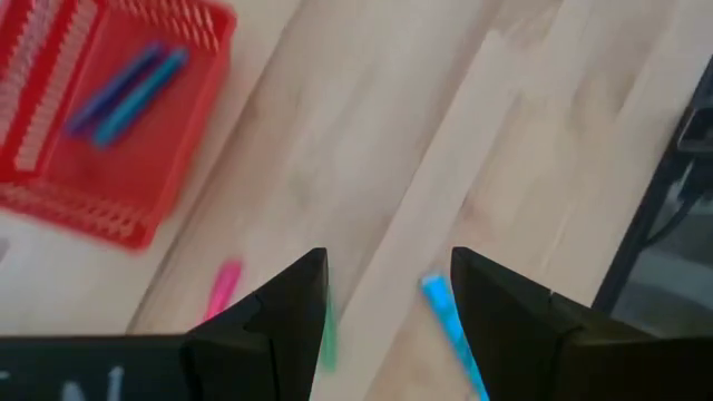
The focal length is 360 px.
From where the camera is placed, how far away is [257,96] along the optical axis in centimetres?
26.8

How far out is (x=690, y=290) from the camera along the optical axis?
32.9cm

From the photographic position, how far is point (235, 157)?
26.7cm

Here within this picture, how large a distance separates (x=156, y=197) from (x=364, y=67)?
0.182 metres

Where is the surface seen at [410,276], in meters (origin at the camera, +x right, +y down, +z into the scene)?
(0.041, 0.058, 0.291)

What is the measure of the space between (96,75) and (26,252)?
13.2 cm

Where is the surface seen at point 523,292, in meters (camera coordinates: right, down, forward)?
(0.034, 0.018, 0.075)

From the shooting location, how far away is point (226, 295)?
0.876ft

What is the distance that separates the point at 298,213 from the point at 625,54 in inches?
12.49

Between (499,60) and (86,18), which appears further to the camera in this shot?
(499,60)

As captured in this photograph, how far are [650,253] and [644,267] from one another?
1.4 centimetres

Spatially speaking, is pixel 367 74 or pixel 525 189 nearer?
pixel 367 74

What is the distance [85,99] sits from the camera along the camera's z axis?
24.6 cm

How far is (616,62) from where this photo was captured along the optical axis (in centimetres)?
31.4

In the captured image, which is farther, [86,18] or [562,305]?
[86,18]

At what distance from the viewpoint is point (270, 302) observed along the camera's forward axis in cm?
7.0

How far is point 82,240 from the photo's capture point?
0.252m

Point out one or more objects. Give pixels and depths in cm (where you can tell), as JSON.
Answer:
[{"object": "green marker", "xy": [326, 333]}, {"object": "pink marker", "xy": [223, 290], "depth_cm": 26.6}]
